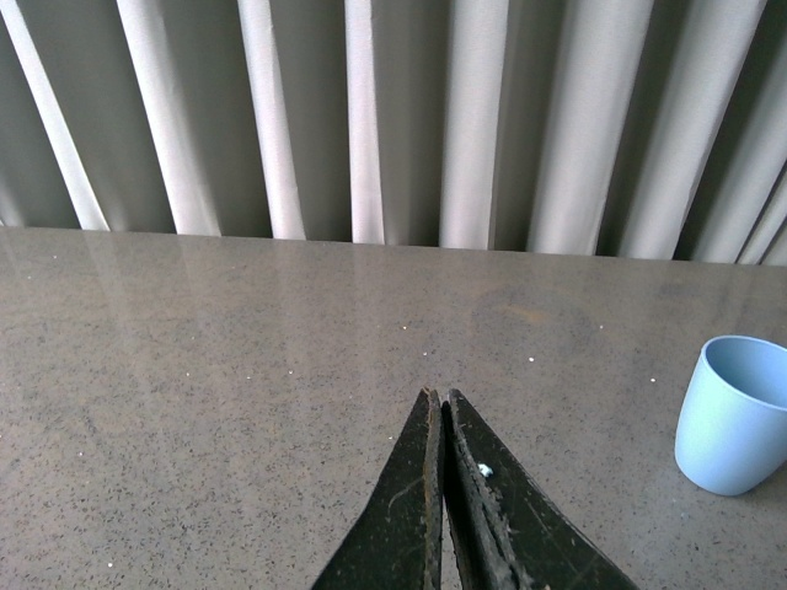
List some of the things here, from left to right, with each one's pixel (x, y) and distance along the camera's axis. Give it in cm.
white curtain: [624, 128], 60.6 cm
light blue cup: [732, 428], 32.7 cm

